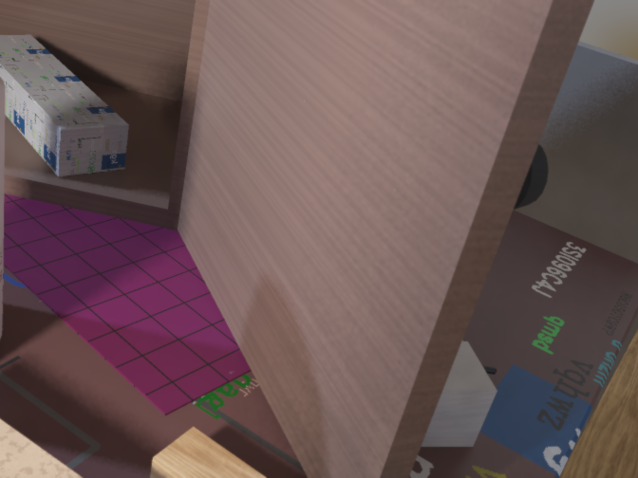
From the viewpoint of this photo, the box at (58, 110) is fifty centimetres away.
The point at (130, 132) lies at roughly fifty-eight centimetres from the camera.
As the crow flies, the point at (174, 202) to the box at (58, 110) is ten centimetres.
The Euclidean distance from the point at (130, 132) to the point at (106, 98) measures seven centimetres.
